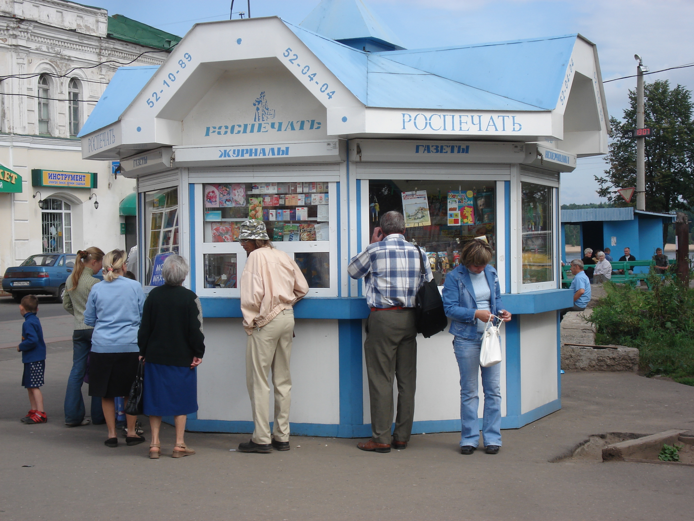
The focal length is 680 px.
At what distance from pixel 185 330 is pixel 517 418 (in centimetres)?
300

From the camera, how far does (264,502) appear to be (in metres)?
4.19

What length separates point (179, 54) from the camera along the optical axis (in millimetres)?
5754

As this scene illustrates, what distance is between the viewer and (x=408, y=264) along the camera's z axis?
207 inches

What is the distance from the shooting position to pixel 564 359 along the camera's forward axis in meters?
9.47

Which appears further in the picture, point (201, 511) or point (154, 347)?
point (154, 347)

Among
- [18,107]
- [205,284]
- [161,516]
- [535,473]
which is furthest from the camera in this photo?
[18,107]

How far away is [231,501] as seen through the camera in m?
4.21

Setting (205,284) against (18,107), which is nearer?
(205,284)

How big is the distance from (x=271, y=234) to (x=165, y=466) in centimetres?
210

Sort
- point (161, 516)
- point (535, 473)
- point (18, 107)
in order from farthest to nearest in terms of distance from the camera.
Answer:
point (18, 107) > point (535, 473) > point (161, 516)

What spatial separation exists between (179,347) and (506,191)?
3091 millimetres

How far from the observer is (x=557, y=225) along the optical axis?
22.7 feet

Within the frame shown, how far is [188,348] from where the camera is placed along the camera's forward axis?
514cm

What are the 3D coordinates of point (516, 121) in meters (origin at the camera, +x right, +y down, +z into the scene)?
(1.34, -1.10, 5.41)

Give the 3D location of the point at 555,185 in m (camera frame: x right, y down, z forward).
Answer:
(2.10, -0.76, 6.87)

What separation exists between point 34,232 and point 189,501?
23.6m

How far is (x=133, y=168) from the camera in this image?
6648 mm

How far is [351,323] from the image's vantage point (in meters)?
5.66

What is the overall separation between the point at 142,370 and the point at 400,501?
7.48 feet

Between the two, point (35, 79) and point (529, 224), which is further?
point (35, 79)

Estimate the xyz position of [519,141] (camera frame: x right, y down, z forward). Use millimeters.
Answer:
(1479, -1013, 5832)

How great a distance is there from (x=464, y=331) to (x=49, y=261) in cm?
1853
